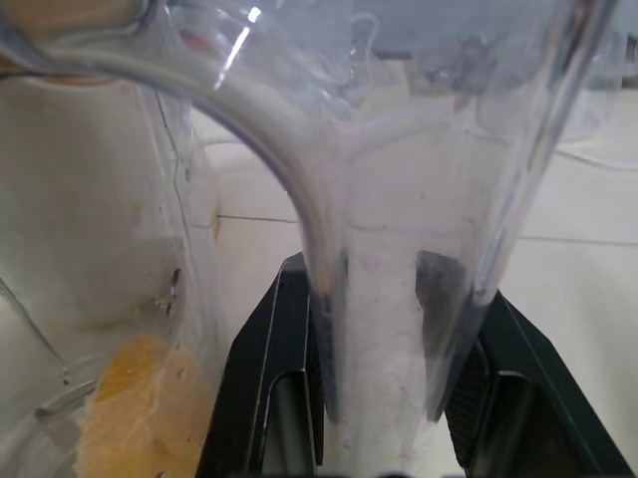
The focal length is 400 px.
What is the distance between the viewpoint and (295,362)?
0.060 metres

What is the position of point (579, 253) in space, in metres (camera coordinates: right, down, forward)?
(0.159, 0.009, 0.233)

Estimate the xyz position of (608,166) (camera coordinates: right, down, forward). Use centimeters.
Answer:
(23.5, -5.7, 31.0)

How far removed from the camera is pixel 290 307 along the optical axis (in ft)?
0.228

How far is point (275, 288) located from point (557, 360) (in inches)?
1.94

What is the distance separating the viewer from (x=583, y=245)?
238mm

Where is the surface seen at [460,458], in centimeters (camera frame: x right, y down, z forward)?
(2.6, 4.0, 7.0)

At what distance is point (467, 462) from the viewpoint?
68 mm

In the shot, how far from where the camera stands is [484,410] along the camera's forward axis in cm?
6.3

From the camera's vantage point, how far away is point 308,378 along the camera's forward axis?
0.199ft

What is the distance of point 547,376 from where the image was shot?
6.0 cm

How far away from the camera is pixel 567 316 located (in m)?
0.199

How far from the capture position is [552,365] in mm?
62
